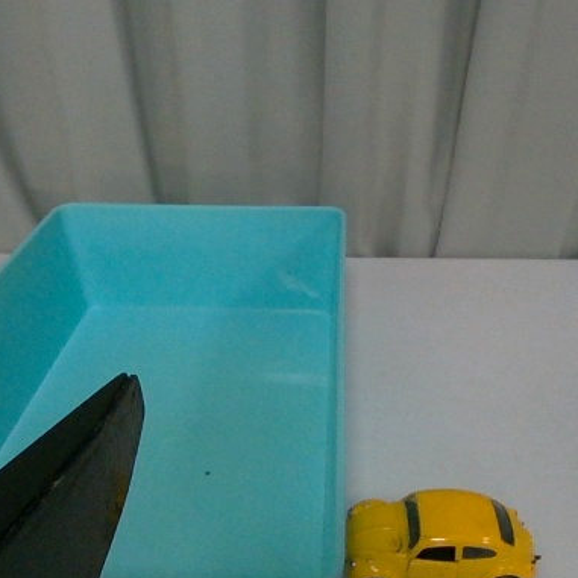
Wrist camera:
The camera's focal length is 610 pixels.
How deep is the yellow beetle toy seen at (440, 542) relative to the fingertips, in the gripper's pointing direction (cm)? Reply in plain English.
In the pointing direction, the distance still to close between the jaws and the yellow beetle toy seen at (440, 542) is 11.6cm.
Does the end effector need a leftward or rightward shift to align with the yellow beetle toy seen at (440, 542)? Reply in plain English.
In the photo, the yellow beetle toy seen at (440, 542) is found to the right of the gripper.
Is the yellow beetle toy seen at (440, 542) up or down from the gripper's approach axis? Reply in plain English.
In gripper coordinates, the vertical direction toward the yellow beetle toy seen at (440, 542) is down.
